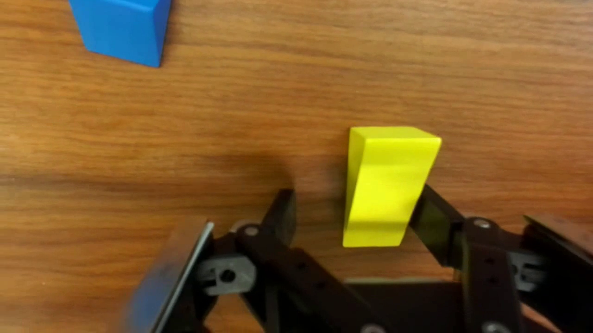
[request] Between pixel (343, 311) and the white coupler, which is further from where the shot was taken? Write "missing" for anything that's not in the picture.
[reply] missing
[request] How long would a straight line from pixel (21, 240) to pixel (444, 93) be?
[reply] 9.0 inches
[request] Compute the depth of pixel (336, 123) in camera coordinates.
[reply] 6.6 inches
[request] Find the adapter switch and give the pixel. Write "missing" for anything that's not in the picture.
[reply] missing
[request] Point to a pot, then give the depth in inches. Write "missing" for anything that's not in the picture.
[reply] missing
